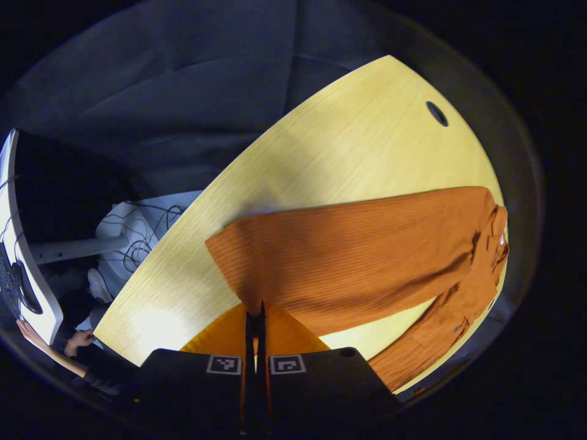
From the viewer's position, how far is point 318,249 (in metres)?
0.16

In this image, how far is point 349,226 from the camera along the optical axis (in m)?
0.17

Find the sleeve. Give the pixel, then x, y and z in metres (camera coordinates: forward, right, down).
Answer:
(332, 260), at (0.160, 0.034, 0.038)

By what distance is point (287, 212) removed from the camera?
154 mm

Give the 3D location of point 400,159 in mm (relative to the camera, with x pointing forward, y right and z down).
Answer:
(183, 120, -75)

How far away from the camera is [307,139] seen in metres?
0.16

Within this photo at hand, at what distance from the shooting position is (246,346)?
0.250ft

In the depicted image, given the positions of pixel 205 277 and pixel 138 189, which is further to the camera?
pixel 138 189

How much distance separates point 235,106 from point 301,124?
0.44 metres

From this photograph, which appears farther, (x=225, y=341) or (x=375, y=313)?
(x=375, y=313)

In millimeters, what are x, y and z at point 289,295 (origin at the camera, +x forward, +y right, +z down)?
(150, -1, 70)

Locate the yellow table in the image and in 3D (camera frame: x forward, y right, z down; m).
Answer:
[358, 153], at (0.171, 0.064, -0.072)

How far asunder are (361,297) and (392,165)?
0.15m

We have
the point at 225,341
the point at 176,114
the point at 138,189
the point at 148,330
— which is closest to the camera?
the point at 225,341

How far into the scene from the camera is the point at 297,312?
5.85 inches

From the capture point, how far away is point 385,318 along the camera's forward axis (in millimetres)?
195

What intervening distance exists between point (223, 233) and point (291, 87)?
0.54m

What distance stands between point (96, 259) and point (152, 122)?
2.412ft

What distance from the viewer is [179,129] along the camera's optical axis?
484 mm
